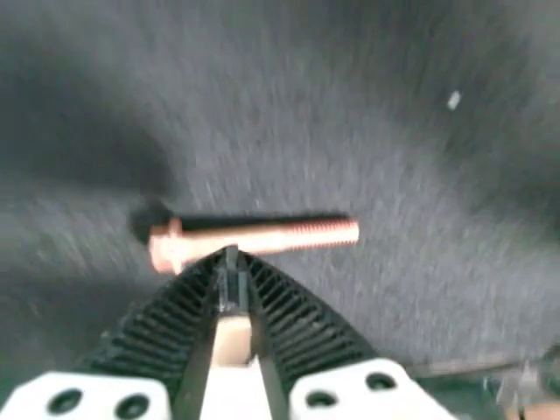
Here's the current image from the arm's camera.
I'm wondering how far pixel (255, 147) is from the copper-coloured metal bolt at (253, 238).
That's roughly 3.5 cm.
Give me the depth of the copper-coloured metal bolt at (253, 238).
Maybe 15.3 cm.
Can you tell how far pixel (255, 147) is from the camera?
I'd say 14.4 cm.
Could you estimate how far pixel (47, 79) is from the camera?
Close to 12.6 cm.
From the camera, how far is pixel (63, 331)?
Pixel (63, 331) sits about 16.7 cm away.
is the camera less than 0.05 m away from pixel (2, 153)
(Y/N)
N
